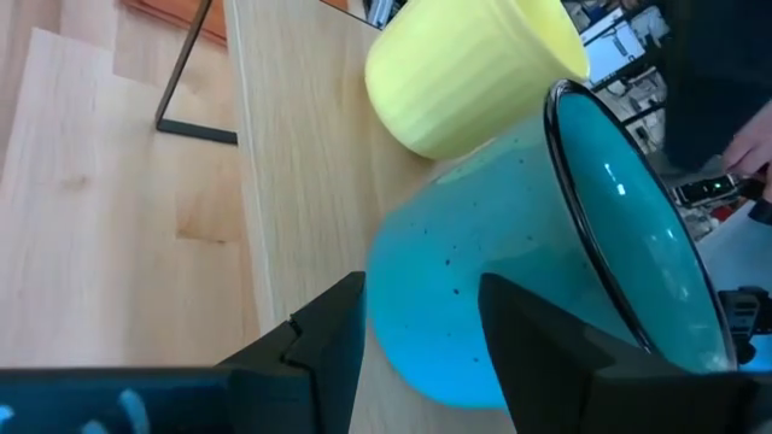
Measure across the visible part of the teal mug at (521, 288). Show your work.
True span ≈ 12.2 cm
Edges: (388, 355), (676, 211)
Span in pixels = √((676 − 388)² + (355 − 211)²) = 322 px
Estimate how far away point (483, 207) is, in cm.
11.1
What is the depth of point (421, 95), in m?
0.19
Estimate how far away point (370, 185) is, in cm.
18.9
